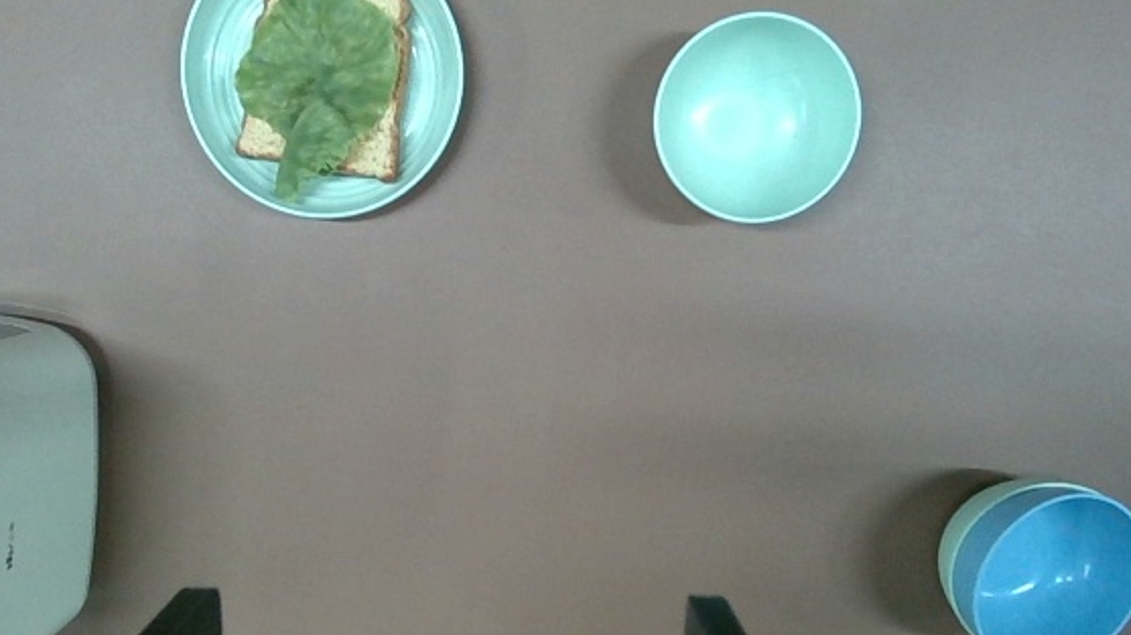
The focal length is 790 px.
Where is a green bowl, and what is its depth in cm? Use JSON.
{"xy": [756, 100], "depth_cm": 55.2}
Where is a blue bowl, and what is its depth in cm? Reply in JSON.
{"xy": [1040, 556], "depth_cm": 58.6}
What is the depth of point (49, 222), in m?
0.592
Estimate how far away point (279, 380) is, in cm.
60.6
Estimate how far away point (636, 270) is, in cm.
58.4
